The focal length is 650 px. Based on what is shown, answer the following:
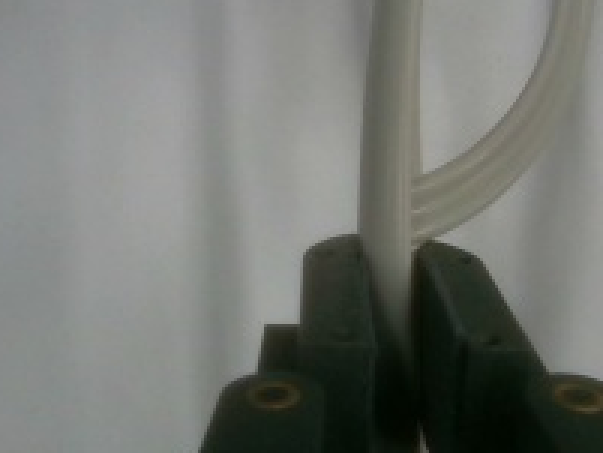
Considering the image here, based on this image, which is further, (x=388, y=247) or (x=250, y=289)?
(x=250, y=289)

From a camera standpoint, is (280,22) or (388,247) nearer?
(388,247)

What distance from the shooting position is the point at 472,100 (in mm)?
201

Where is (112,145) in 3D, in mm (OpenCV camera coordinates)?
(-52, -22, 184)

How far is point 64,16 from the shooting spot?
191 mm

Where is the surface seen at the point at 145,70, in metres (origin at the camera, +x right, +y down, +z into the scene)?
(-0.044, -0.045, 0.190)

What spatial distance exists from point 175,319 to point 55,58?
0.082m

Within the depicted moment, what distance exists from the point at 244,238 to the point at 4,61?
83 mm

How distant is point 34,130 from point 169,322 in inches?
2.55

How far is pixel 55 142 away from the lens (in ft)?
0.599

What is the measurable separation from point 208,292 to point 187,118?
0.050 m

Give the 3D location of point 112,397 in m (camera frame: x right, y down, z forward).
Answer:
(-0.049, 0.044, 0.169)

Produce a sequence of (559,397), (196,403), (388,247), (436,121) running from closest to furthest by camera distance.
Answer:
1. (559,397)
2. (388,247)
3. (196,403)
4. (436,121)

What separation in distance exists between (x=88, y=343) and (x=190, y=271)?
3.2 cm

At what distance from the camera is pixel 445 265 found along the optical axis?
0.087 m

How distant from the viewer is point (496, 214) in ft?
0.635

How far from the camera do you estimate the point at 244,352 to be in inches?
6.90

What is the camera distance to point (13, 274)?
0.570ft

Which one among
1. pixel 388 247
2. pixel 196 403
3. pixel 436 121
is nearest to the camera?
pixel 388 247

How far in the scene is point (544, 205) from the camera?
0.196m

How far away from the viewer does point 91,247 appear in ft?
0.582
